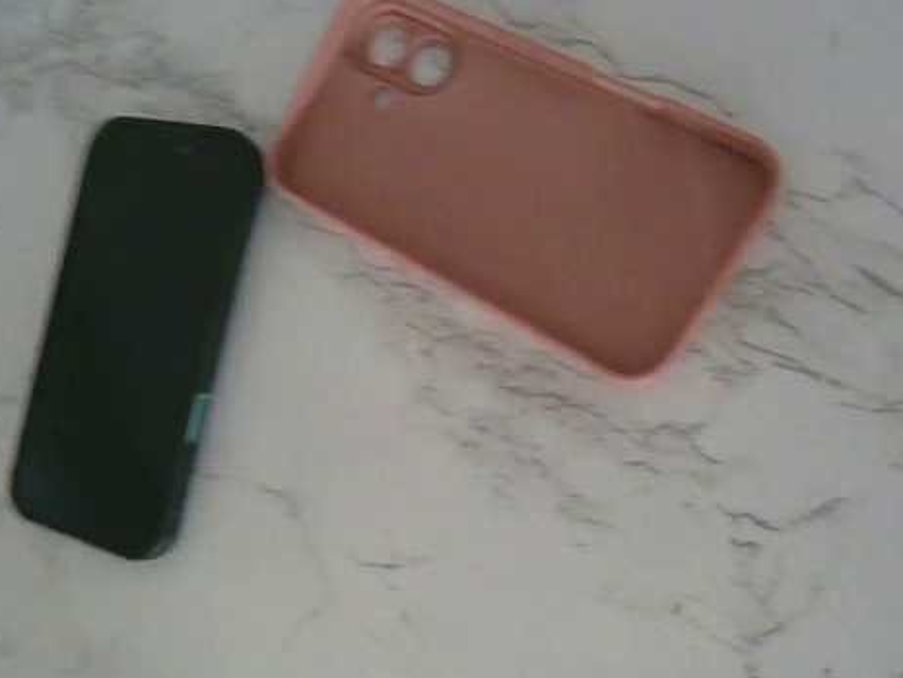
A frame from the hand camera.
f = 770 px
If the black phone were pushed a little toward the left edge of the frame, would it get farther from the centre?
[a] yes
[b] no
a
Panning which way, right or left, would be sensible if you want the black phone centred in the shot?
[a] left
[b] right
a
